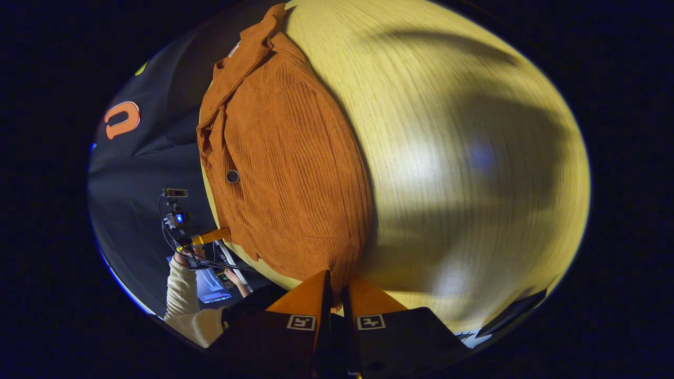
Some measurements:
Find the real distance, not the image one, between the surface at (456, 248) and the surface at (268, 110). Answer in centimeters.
20.9 cm
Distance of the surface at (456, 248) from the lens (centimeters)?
8.2 cm
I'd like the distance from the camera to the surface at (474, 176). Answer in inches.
2.7 in
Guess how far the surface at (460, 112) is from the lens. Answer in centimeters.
6.2 cm
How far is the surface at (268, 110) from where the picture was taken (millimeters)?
144 mm
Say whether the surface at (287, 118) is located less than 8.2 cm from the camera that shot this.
no
